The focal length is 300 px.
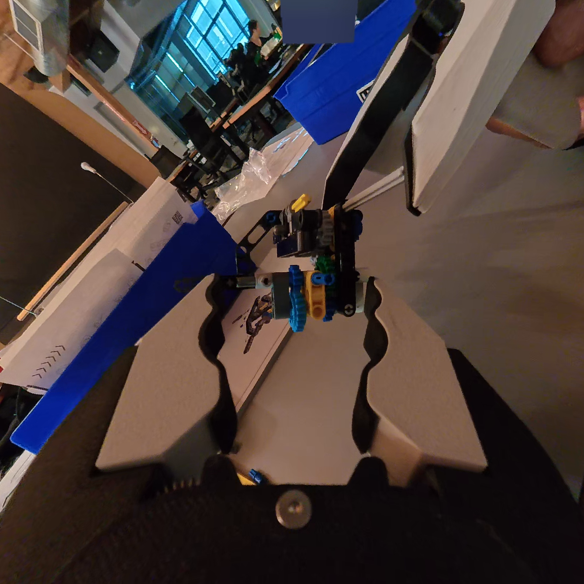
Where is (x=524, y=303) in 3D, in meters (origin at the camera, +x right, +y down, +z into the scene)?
(0.118, 0.006, 0.147)

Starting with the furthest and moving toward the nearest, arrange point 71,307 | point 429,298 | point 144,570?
point 71,307, point 429,298, point 144,570

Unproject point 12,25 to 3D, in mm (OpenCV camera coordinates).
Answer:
(-3750, -3581, 4297)

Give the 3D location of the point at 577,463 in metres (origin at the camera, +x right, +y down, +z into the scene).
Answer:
(0.103, 0.062, 0.102)

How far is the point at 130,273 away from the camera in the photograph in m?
0.296

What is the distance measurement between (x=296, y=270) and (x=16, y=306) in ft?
1.467

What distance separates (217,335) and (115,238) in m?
0.255

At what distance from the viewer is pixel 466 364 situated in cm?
8.2

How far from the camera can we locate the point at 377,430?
0.224 ft

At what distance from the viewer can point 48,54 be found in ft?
13.776

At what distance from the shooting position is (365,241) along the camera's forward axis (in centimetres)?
26.9

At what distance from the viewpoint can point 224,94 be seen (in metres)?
4.199

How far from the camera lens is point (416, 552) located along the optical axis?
43 millimetres

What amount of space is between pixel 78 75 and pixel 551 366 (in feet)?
23.544

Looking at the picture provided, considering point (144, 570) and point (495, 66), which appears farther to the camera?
point (495, 66)

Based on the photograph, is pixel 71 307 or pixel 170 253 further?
pixel 170 253

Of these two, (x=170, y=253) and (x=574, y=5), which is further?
(x=170, y=253)

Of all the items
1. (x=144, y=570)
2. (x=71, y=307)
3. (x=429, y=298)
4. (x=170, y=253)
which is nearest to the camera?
(x=144, y=570)

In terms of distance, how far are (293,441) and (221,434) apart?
0.436ft

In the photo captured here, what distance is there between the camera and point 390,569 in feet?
0.136

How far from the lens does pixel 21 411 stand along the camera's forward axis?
3.941 feet

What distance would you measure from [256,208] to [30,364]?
391 mm
